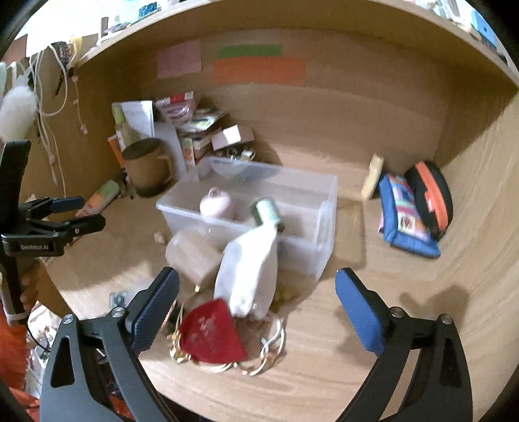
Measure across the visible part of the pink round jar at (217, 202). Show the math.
Real size ~ 5.6 cm
Endpoints: (201, 201), (234, 204)
Apparent size = sqrt((234 - 201)**2 + (204 - 201)**2) = 33 px
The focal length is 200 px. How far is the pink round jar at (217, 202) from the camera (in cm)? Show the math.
Distance = focal length * real size / apparent size = 200 * 5.6 / 33 = 33.9 cm
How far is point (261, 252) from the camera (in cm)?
20.0
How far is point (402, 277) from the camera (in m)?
0.24
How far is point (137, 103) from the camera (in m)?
0.29
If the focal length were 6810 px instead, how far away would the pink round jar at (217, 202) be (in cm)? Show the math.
Distance = focal length * real size / apparent size = 6810 * 5.6 / 33 = 1155.6 cm
